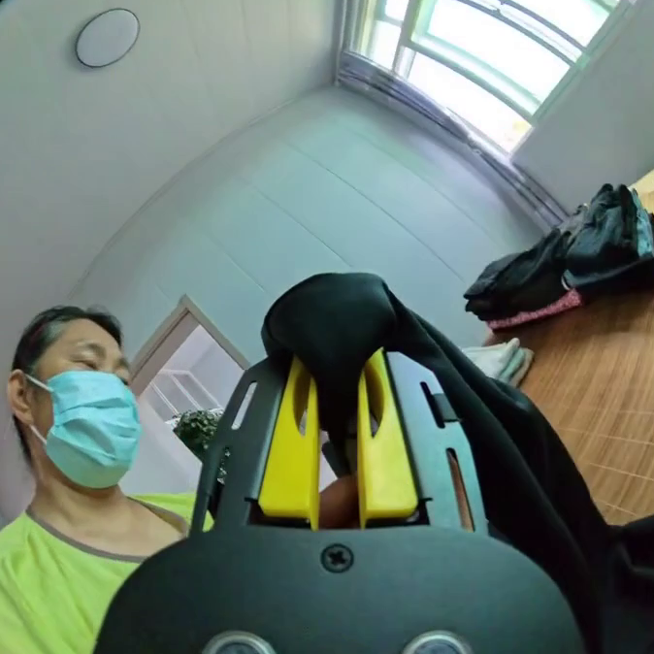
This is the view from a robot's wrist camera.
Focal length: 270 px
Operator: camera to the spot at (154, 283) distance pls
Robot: 89 inches
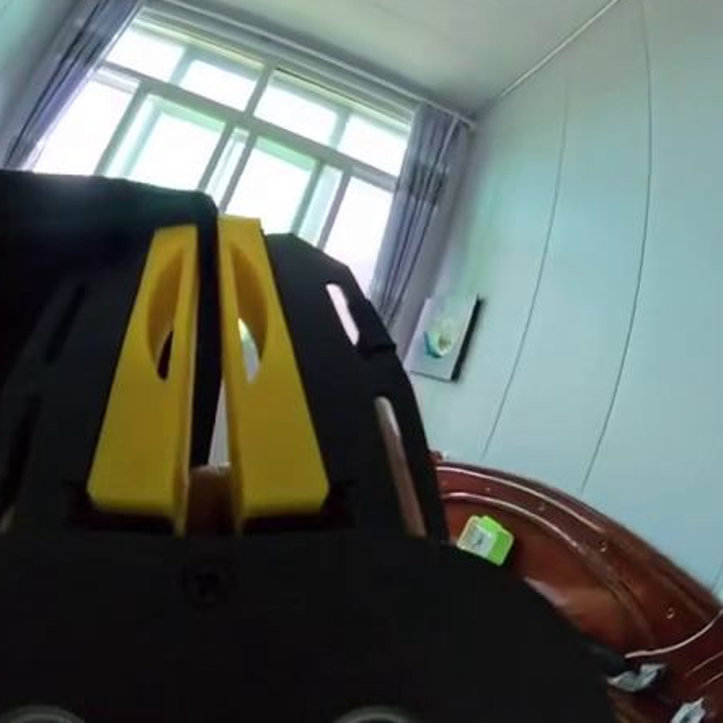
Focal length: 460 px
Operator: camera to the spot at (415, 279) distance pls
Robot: 124 inches
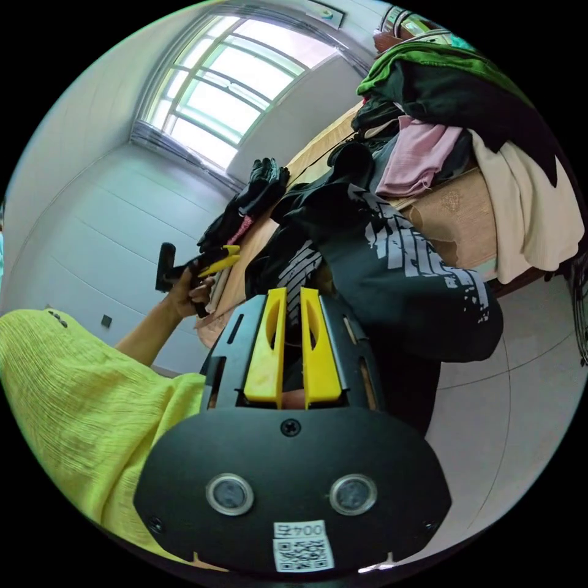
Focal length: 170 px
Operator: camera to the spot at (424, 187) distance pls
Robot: 7 inches
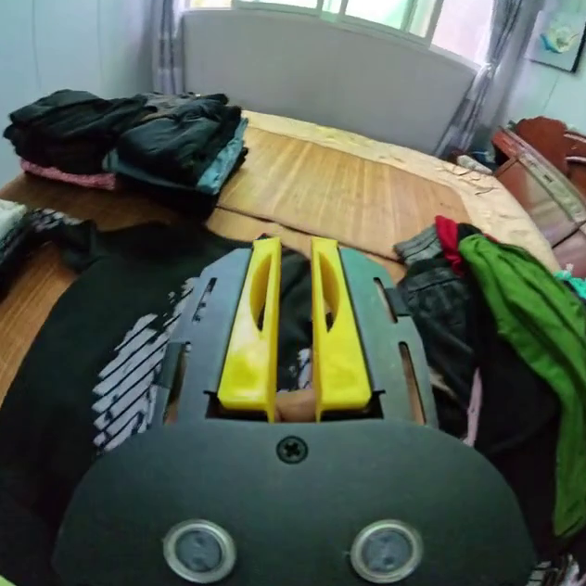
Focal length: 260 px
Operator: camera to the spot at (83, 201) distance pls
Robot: 26 inches
